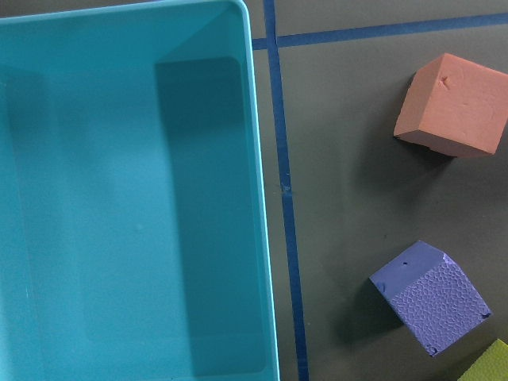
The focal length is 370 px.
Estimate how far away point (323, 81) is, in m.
0.339
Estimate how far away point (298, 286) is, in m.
0.356
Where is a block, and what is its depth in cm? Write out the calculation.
Pixel: (425, 287)
Edge pixels: (400, 318), (462, 271)
Apparent size = √((462 − 400)² + (318 − 271)²) = 78 px
True size ≈ 6.2 cm
Distance from the camera = focal length × true size / apparent size = 370 × 6.2 / 78 = 29.4 cm
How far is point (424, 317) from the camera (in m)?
0.299
